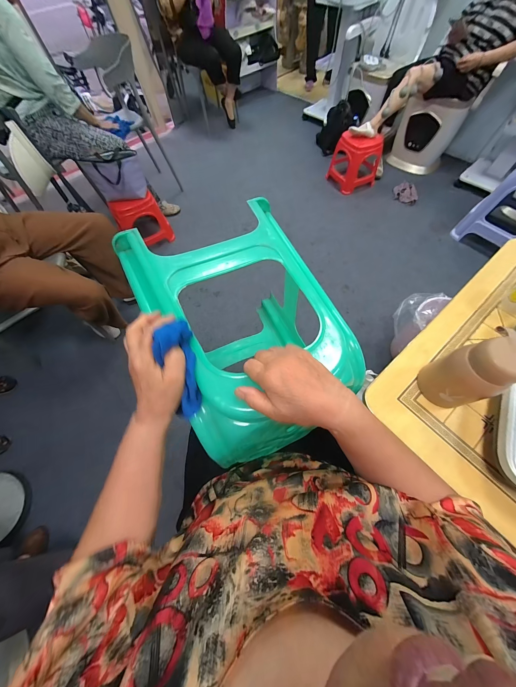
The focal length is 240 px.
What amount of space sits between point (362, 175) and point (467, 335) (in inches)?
69.17

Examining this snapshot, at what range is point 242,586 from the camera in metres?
0.182

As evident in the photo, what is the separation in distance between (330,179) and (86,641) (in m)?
2.281

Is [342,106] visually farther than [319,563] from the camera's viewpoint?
Yes

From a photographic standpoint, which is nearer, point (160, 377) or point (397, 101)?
point (160, 377)

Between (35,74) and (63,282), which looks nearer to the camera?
(63,282)

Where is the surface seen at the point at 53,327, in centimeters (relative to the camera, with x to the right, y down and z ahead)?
(-111.2, -8.9, 127.9)

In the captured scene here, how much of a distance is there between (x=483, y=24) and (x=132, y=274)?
85.46 inches

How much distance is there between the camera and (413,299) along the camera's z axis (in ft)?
3.477

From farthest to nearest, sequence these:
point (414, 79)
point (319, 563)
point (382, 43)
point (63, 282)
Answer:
point (382, 43), point (414, 79), point (63, 282), point (319, 563)

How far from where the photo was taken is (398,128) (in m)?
1.691

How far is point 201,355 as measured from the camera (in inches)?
13.03

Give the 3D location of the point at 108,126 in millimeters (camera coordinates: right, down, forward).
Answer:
(-848, -1235, 1339)

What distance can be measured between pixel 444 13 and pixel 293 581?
8.583ft

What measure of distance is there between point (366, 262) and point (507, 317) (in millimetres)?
1084

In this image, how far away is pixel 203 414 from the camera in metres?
0.334

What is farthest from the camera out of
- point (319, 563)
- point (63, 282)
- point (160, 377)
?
point (63, 282)

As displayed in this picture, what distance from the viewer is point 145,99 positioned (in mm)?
1901

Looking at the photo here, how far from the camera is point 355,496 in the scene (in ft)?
0.833

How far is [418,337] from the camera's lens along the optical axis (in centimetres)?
44.6

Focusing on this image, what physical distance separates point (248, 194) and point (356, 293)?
3.672ft

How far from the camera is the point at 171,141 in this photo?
6.507ft

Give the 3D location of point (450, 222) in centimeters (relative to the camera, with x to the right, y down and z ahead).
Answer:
(125.5, -78.9, 153.1)
